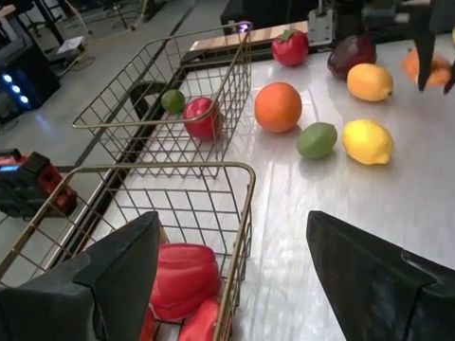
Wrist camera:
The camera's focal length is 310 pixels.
Imagine showing someone this image flipped left-to-right; which object would they see farther right, the orange fruit near (279, 105) or the yellow lemon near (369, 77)?
[a] the orange fruit [b] the yellow lemon
=> a
If the yellow lemon slid into the orange fruit near (279, 105), which way would the orange fruit near (279, 105) get knocked from the camera's view, right or left?
[a] right [b] left
=> b
